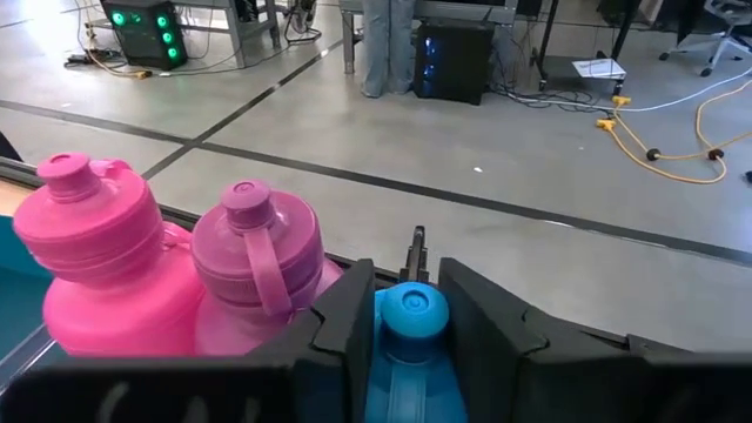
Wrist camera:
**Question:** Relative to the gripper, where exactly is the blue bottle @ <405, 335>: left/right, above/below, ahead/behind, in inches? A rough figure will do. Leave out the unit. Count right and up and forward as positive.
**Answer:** 0, 0, -1

